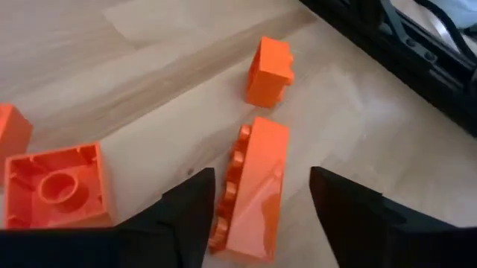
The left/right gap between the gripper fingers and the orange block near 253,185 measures 0.4 centimetres left.
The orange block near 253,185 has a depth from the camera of 10.8 centimetres.
